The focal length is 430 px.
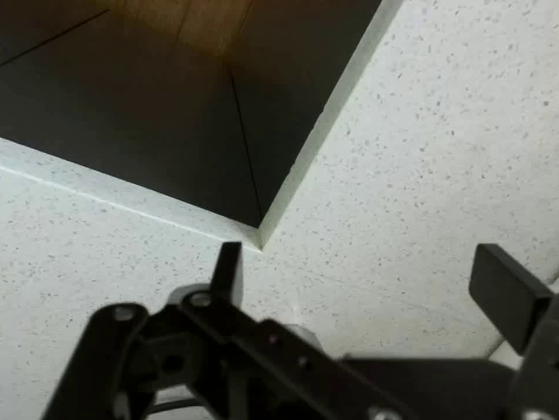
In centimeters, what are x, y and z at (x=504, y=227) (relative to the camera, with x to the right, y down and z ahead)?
(18.8, 1.5, 35.8)

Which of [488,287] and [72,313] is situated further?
[72,313]

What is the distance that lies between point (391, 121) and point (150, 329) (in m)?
0.238

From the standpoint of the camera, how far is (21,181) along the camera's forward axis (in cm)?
27.7

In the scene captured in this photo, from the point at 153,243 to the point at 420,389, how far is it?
258 mm

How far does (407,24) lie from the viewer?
266mm

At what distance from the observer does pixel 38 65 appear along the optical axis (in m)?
0.520

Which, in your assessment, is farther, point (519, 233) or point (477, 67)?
point (519, 233)

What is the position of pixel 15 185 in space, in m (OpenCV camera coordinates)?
(-0.173, -0.016, 0.279)

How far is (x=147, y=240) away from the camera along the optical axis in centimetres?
31.3

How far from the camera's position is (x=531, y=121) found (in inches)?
12.24

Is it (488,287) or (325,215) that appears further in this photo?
(325,215)

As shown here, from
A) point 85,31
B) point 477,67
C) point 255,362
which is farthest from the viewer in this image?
point 85,31

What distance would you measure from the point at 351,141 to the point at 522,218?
0.554 ft

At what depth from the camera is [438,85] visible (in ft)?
0.944

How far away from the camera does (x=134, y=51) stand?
2.581 ft

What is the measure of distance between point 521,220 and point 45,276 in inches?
14.97

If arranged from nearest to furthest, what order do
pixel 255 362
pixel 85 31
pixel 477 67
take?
pixel 255 362 → pixel 477 67 → pixel 85 31

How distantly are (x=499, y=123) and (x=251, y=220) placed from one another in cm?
21.2

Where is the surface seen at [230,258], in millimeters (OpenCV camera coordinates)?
(-16, 16, 140)

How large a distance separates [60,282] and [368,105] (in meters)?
0.259

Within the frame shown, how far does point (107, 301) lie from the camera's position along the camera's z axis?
1.102ft

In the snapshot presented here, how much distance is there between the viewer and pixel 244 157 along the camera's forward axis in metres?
0.545
